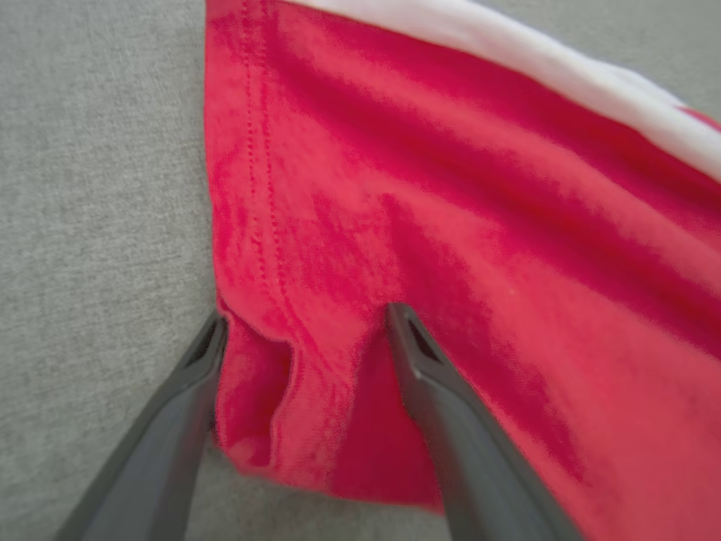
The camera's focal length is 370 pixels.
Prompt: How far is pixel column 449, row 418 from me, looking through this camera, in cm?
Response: 7.2 centimetres or so.

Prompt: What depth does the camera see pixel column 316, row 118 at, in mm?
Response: Pixel column 316, row 118 sits about 126 millimetres away.

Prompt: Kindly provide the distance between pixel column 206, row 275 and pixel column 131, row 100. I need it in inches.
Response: The distance is about 2.6 inches.

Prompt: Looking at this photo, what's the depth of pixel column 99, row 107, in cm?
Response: That's 10.7 centimetres.

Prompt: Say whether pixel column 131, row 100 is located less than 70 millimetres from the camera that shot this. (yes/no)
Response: No.

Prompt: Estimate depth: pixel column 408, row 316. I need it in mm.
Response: Pixel column 408, row 316 sits about 98 millimetres away.

